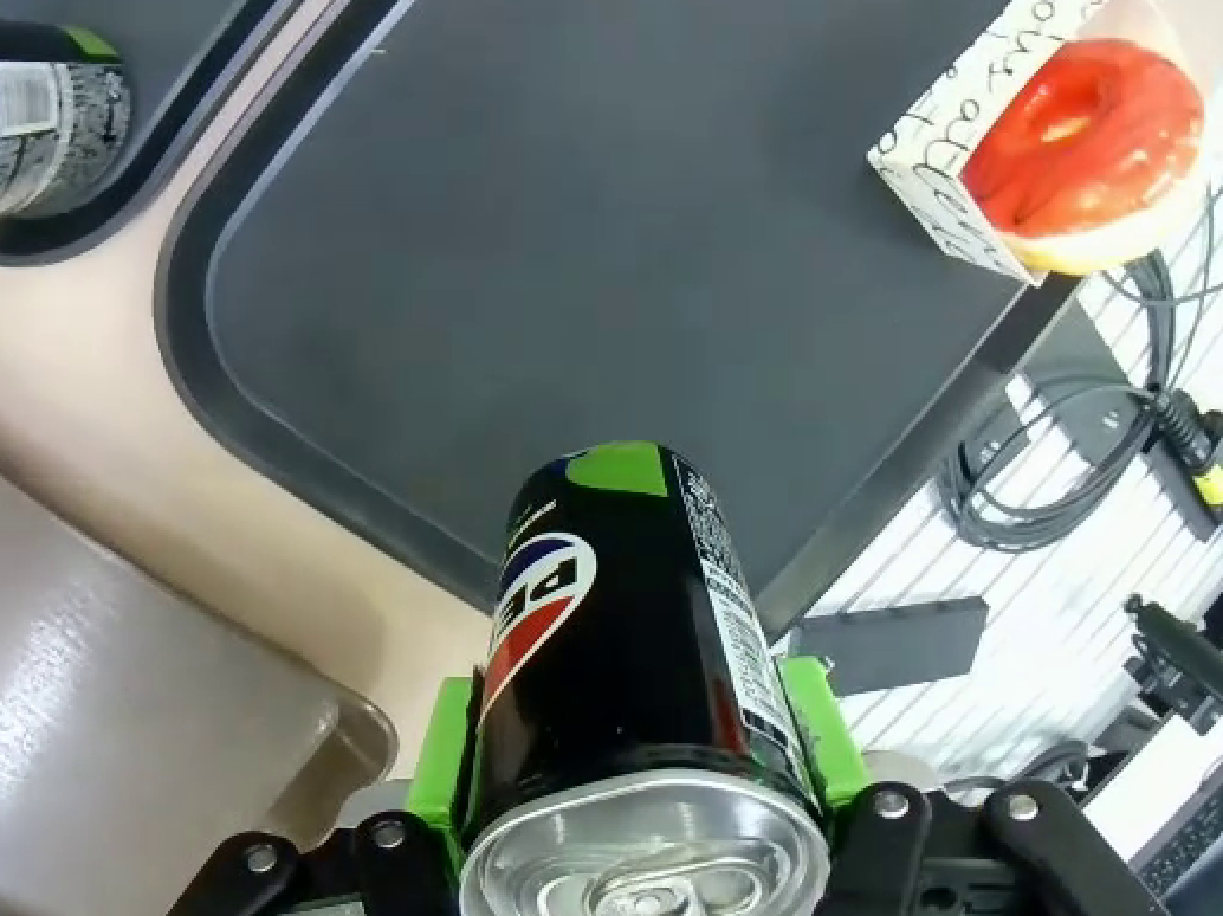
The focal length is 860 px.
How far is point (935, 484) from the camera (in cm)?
51.8
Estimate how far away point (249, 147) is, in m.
0.23
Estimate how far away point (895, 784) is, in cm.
10.0
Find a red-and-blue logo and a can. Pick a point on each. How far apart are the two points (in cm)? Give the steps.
Red-and-blue logo: pixel (554, 569), depth: about 14.4 cm
Can: pixel (649, 855), depth: about 9.7 cm
Gap across the image: about 3.3 cm
Depth gap = 14.4 - 9.7 = 4.7 cm
Total distance = sqrt(gap across the image^2 + depth gap^2) = sqrt(3.3^2 + 4.7^2) = 5.7 cm
